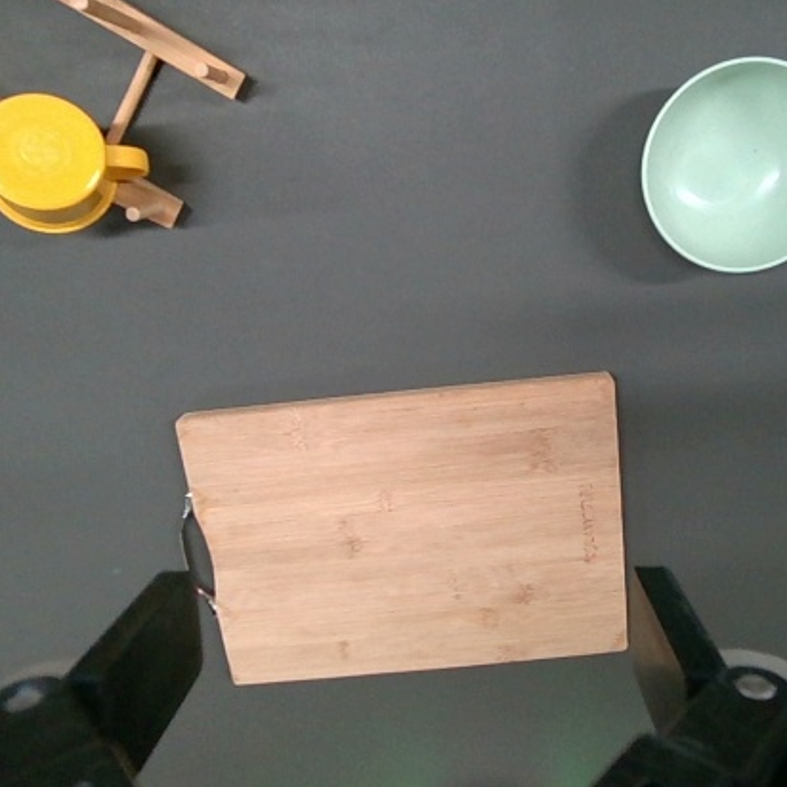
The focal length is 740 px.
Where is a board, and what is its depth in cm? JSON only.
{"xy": [426, 528], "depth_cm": 57.9}
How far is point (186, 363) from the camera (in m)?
0.559
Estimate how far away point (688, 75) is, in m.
0.509
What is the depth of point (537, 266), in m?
0.542
